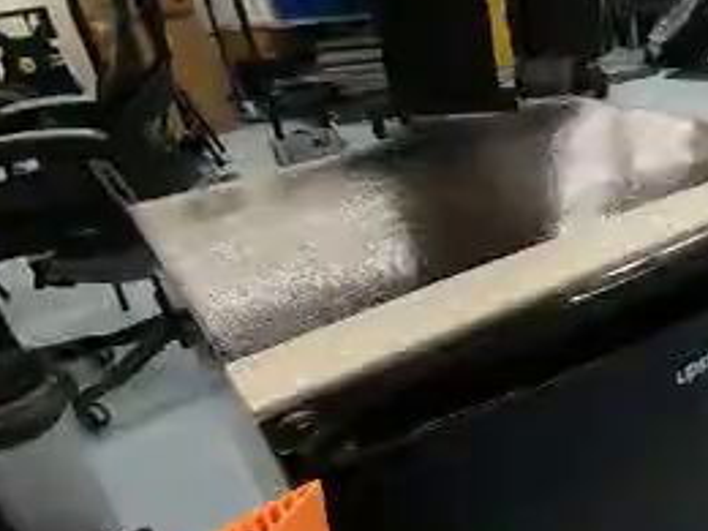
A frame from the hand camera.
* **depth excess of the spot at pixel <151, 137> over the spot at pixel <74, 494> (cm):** 28
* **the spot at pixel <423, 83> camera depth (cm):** 436
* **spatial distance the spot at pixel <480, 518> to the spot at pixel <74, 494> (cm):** 127
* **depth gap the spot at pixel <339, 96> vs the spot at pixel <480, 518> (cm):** 465
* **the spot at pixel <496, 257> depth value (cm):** 37
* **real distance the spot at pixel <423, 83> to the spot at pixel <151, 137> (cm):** 295
